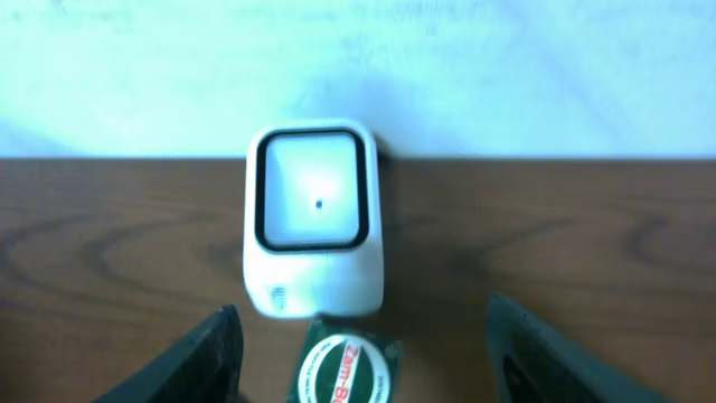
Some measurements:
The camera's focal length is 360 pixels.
**Question:** How far is the spot at pixel (337, 291) from me, looking through this camera? Use mm. Digits only.
**Answer:** 234

**Question:** I'd like to know the distance between the spot at pixel (83, 90) and the spot at pixel (214, 110). Use mm. Digits only.
**Answer:** 104

**Question:** If I'm looking through this camera, how far away is the spot at pixel (83, 90)? Use mm. Digits only.
**Answer:** 294

**Question:** is the spot at pixel (604, 260) further away than 190 mm from cam
Return a boolean.
**Answer:** true

**Question:** What's the distance from my viewpoint to the spot at pixel (401, 341)? Use mm. Digits only.
**Answer:** 254

**Question:** What depth does the camera see the spot at pixel (214, 110) at? Use mm. Digits only.
**Answer:** 308

**Question:** Need depth of the spot at pixel (310, 127) from the camera. Use mm. Digits only.
**Answer:** 254

**Question:** Please verify whether the lens is less than 320 mm from the spot at pixel (275, 189). Return a boolean.
**Answer:** true

